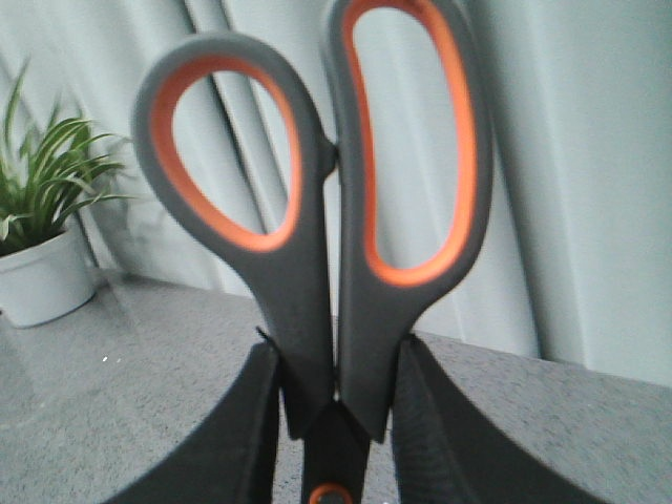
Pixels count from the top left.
the spot at [129, 87] depth from viewpoint ... 27.7 inches
spatial distance the spot at [412, 296] to the spot at [623, 417] ... 14.0 inches
measured depth of the spot at [310, 181] ... 4.8 inches
depth difference (the spot at [27, 90] farther than the spot at [551, 143]) ... 18.9 inches
the spot at [623, 417] or the spot at [318, 470] farther away ... the spot at [623, 417]
the spot at [412, 296] depth (from camera) ... 4.8 inches
straight-line distance the spot at [27, 90] to the spot at [551, 143] ... 33.7 inches
